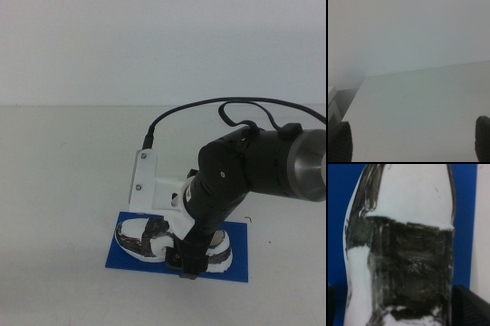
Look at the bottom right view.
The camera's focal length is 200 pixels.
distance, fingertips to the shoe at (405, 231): 4.9cm
